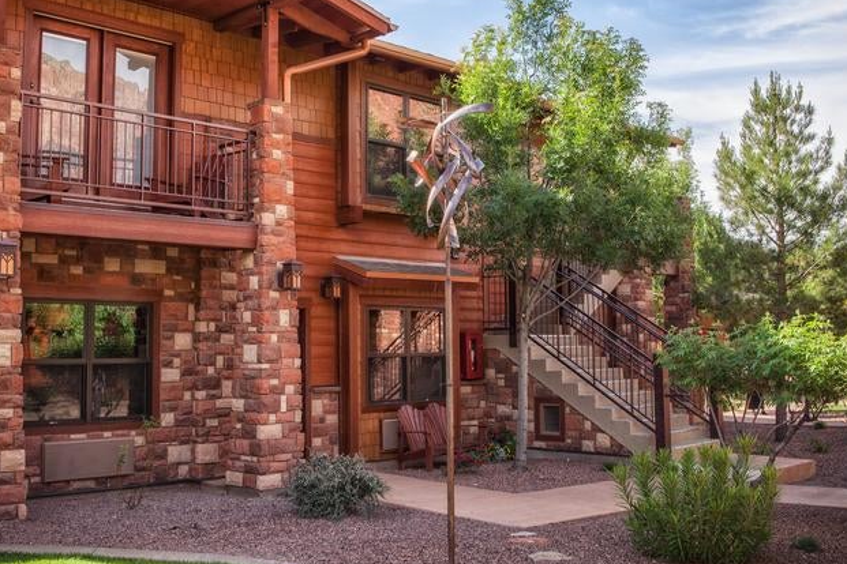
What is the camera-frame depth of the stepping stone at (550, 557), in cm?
705.9
